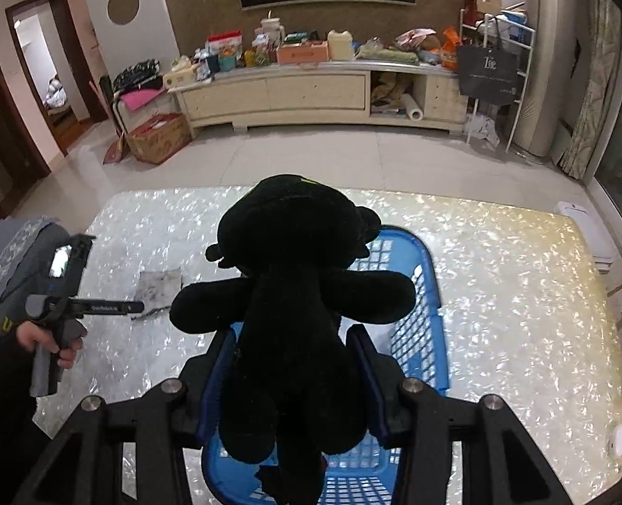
Is the basket seen at (424, 337) more remote from the camera than the plush seen at (290, 337)? Answer in JSON. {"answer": true}
Say how much deeper the surface at (490, 180) sits than the surface at (335, 357). Report lengths in millimetres. A rough figure will do. Answer in JSON. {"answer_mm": 1153}
Which is closer to where the photo was taken from, the dark bag seen at (491, 68) or the surface at (120, 302)? Answer in JSON. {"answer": "surface at (120, 302)"}
Can you measure the dark bag seen at (491, 68) to the surface at (490, 180)? Report lengths in millimetres. A rough figure will do. Answer in JSON. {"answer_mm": 609}
Which of these two is further from the camera: the surface at (341, 151), the surface at (88, 158)? Answer in JSON. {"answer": "surface at (88, 158)"}
Report the depth value at the surface at (239, 475). Report lengths in millimetres. A rough figure will do. Answer in JSON. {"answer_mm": 155}
Distance of the basket seen at (424, 337) relative to the plush seen at (290, 337)? Report lengths in millimetres. A rough figure will do. Answer in JSON. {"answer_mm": 185}
